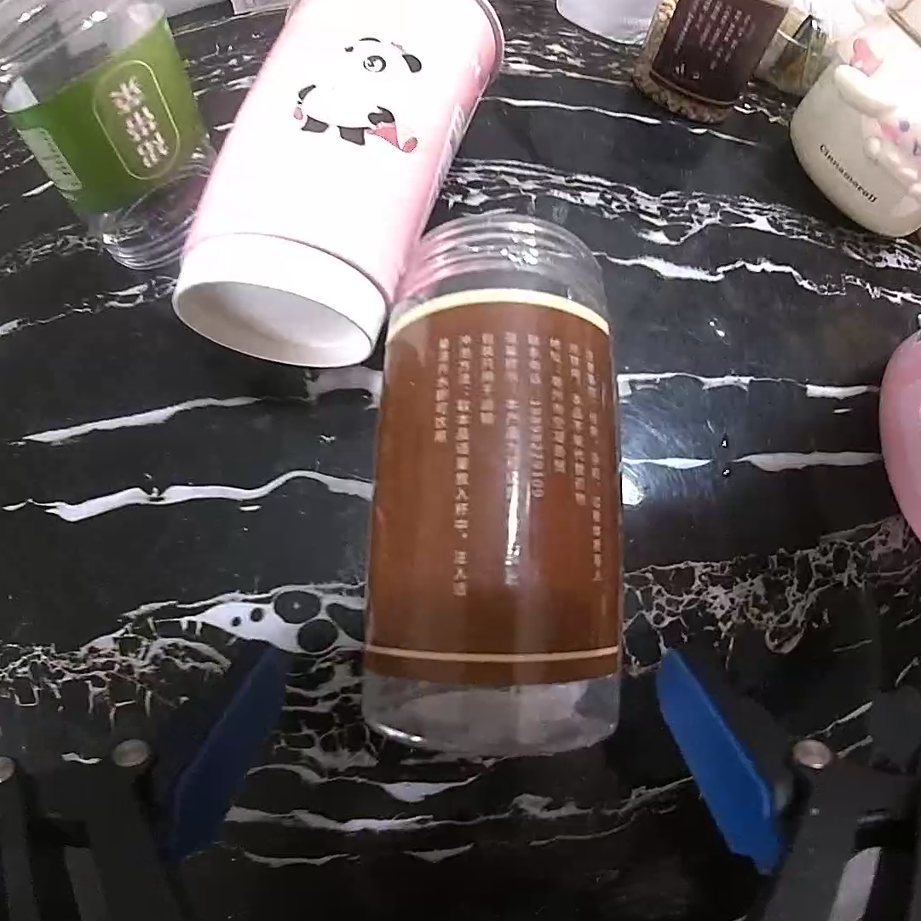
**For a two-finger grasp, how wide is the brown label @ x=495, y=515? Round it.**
about 5 centimeters

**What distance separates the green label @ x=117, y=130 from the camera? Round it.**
about 10 centimeters

